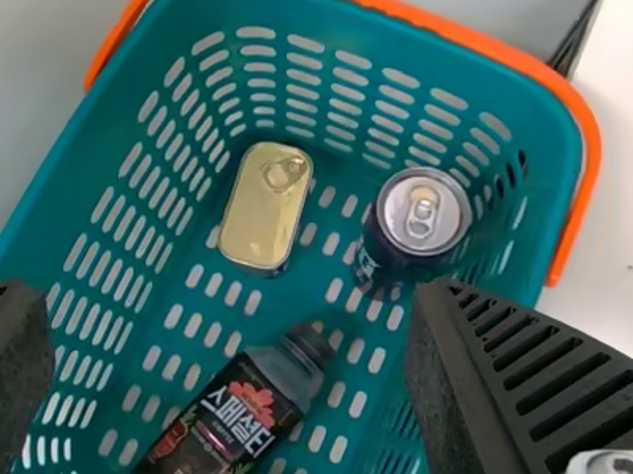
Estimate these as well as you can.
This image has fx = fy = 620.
the coffee bottle located at (225, 432) camera depth: 40.9 centimetres
depth reading for the gold-topped tin located at (265, 206): 47.3 centimetres
pixel (168, 356) or the basket located at (5, 266) farther away: pixel (168, 356)
depth at the dark can located at (424, 210): 36.8 centimetres
pixel (416, 142) depth estimate: 46.3 centimetres
pixel (200, 133) distance to camera: 45.7 centimetres
pixel (614, 444) depth estimate: 7.8 centimetres
camera depth of pixel (282, 94): 47.4 centimetres
